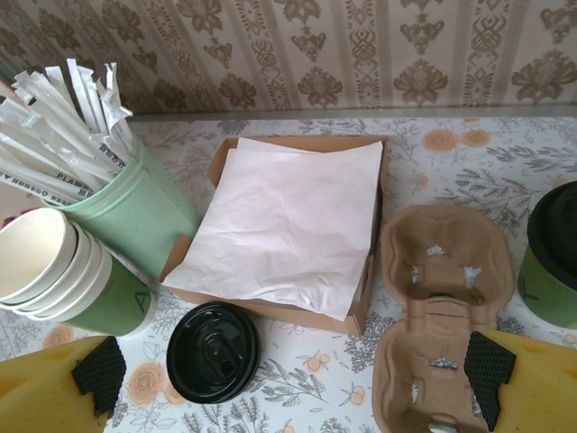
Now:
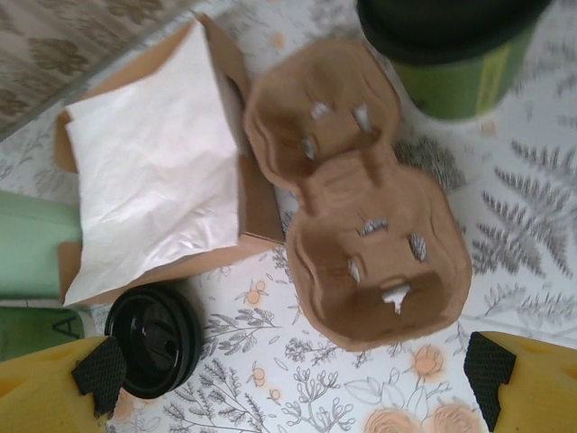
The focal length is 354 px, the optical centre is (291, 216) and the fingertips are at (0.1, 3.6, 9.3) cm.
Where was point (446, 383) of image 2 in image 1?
out of view
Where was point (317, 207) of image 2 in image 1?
[413, 326]
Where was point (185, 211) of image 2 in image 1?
[305, 270]
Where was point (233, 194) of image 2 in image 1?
[356, 281]
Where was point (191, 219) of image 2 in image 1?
[315, 281]
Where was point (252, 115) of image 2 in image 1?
[391, 230]
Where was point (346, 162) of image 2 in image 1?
[455, 307]
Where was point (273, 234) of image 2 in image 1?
[361, 326]
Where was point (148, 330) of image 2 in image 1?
[214, 342]
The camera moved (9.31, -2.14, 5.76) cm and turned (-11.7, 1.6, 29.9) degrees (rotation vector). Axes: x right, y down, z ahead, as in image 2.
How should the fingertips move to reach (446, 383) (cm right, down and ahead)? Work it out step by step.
Same point in image 1: out of view, so can't triangulate
Estimated depth ~ 22.1 cm
Right of the camera ~ 9.8 cm
Down from the camera ~ 10.6 cm
Offset = (right, down, depth) - fingertips = (9.8, 10.6, 22.1) - (0.1, 3.6, 9.3) = (9.7, 7.0, 12.8) cm
Between the fingers? no
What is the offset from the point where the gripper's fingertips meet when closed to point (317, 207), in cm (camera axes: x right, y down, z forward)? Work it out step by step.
Same point in image 1: (413, 326)
Lens distortion: small
Without the rotation = (413, 326) rotated by (11.7, -1.6, -29.9) degrees = (419, 183)
Disparity in x = 419 - 317 = 102 px
Pixels from centre = 419 - 291 = 128 px
Depth = (focal length * move right - pixels from centre * move ahead) / disparity = (354 * 9.31 - 128 * 5.76) / 102 = (3295.74 - 737.28) / 102 = 2558.46 / 102 = 25.1 cm
Right of the camera = (x - centre x) * depth / focal length = (317 - 291) * 25.1 / 354 = 1.8 cm
Down from the camera = (y - centre y) * depth / focal length = (207 - 216) * 25.1 / 354 = -0.6 cm
Offset = (right, down, depth) - fingertips = (1.8, -0.6, 25.1) - (0.1, 3.6, 9.3) = (1.7, -4.2, 15.8) cm
Between the fingers? no
